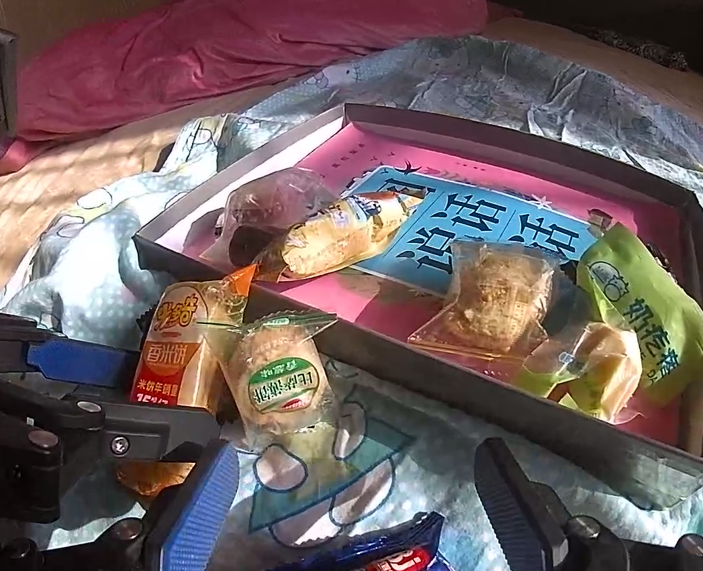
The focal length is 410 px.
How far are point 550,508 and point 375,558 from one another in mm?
63

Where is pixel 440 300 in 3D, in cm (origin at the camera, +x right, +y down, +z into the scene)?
(4.3, 0.7, 19.4)

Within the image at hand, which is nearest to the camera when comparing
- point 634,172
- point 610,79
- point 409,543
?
point 409,543

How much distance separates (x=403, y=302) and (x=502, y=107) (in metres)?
0.339

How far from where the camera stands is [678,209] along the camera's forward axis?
225mm

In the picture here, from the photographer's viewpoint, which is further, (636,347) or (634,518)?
(636,347)

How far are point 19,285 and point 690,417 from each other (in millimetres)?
415

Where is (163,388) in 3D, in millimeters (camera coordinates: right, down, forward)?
(-68, 35, 134)

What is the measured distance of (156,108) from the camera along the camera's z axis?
0.562 m

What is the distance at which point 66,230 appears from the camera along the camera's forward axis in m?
0.242

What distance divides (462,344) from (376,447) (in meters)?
0.052

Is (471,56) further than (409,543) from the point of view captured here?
Yes

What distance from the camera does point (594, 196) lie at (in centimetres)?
26.0

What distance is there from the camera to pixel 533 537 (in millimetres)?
65

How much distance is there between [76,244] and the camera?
20.1 centimetres

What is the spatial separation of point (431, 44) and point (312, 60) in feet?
0.680

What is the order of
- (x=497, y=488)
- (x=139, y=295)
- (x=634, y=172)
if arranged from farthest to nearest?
(x=634, y=172) → (x=139, y=295) → (x=497, y=488)

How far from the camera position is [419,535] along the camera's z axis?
0.386ft

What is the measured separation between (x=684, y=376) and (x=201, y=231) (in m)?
0.282

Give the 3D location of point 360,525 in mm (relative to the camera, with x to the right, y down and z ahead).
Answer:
(3, 85, 129)

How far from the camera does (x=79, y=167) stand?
44.5cm

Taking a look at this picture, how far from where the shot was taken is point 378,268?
0.217 m

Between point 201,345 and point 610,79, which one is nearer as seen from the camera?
point 201,345
